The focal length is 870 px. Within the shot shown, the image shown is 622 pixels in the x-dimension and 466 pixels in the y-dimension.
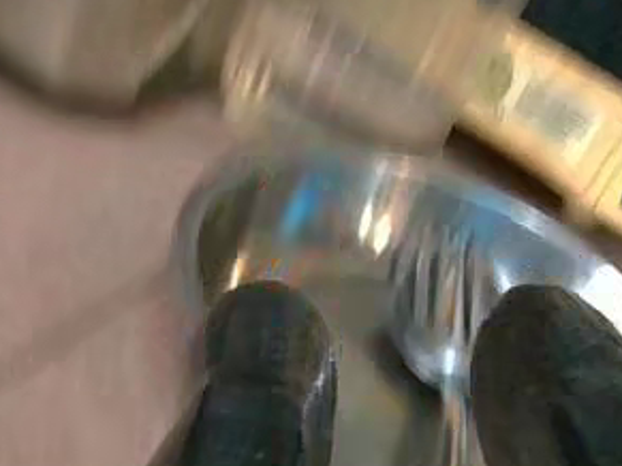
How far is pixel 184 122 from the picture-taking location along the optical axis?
29.7 cm

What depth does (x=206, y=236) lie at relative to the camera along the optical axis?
21.4cm

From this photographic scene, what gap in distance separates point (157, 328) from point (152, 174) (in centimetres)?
6.9

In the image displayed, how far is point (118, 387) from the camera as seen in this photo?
0.631 ft

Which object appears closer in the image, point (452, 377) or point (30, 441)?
point (30, 441)

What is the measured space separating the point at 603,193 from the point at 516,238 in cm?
7.2

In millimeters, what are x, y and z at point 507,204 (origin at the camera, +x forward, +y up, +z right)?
(271, 9, 62)

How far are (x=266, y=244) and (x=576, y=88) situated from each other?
147mm

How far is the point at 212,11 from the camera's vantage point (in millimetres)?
274

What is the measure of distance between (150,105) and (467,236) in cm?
11.0

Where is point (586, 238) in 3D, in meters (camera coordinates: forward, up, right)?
(0.334, -0.002, 0.108)

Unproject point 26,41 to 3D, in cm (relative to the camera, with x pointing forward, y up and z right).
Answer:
(25.6, 5.5, -8.2)

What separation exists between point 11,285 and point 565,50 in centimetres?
20.8

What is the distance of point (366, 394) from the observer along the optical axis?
217mm

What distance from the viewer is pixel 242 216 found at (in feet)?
0.740

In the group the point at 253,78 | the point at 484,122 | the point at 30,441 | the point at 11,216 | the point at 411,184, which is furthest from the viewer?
the point at 484,122

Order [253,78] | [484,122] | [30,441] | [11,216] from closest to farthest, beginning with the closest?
[30,441], [11,216], [253,78], [484,122]

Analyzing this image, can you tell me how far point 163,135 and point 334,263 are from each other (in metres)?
0.079

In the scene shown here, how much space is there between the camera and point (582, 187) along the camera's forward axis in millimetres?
324

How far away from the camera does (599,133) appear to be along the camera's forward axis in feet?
1.029

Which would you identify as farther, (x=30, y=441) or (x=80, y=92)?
(x=80, y=92)

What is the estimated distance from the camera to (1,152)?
245 millimetres

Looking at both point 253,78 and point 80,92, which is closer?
point 80,92
